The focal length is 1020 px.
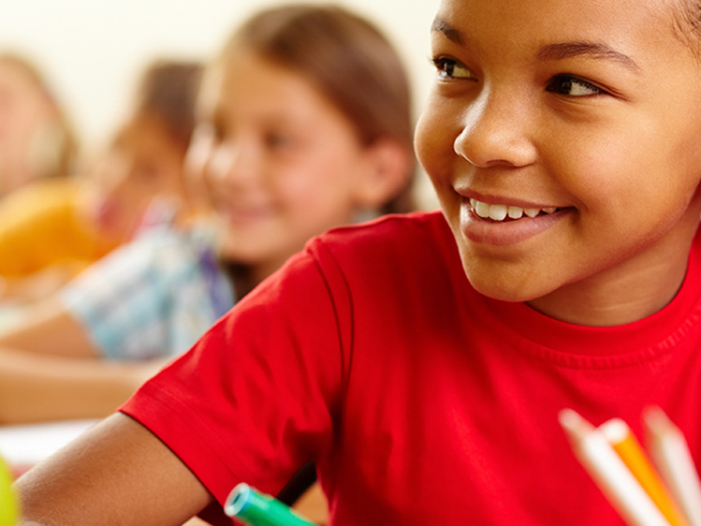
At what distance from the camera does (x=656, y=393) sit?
679 mm

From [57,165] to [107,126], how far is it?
335mm

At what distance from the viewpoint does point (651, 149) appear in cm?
61

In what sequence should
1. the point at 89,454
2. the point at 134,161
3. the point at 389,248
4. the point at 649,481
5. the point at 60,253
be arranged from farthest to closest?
1. the point at 60,253
2. the point at 134,161
3. the point at 389,248
4. the point at 89,454
5. the point at 649,481

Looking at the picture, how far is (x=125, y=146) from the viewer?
2044 millimetres

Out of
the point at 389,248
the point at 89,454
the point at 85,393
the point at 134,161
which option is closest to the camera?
the point at 89,454

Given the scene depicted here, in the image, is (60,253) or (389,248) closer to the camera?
(389,248)

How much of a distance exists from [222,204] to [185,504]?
32.4 inches

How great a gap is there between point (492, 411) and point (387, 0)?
1.94m

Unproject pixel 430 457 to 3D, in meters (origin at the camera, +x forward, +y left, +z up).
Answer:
(0.67, -0.05, -0.13)

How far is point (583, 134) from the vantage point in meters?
0.59

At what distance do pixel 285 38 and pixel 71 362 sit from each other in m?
0.56

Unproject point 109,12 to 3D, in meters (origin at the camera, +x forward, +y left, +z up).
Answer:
(3.38, 0.79, 0.82)

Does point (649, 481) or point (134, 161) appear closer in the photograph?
point (649, 481)

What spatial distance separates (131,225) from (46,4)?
183cm

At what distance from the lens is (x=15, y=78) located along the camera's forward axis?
3.10 metres

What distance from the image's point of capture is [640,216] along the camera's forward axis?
0.62m

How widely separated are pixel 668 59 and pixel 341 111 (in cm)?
87

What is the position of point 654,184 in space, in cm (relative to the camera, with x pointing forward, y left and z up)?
(62, -18, 5)

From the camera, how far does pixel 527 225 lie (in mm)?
626

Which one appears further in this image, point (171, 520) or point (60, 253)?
point (60, 253)

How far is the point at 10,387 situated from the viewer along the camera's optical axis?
133 centimetres

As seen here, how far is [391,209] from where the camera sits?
61.7 inches
